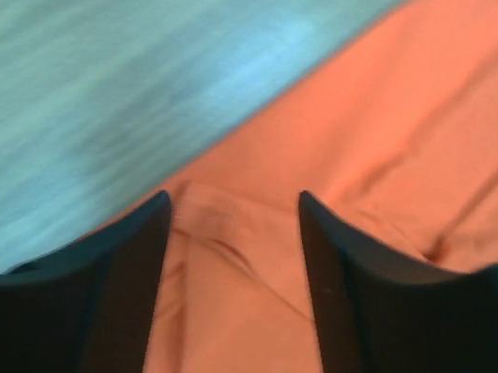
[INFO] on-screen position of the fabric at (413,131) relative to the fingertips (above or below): above
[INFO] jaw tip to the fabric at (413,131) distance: 16cm
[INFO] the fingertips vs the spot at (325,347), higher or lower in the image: higher
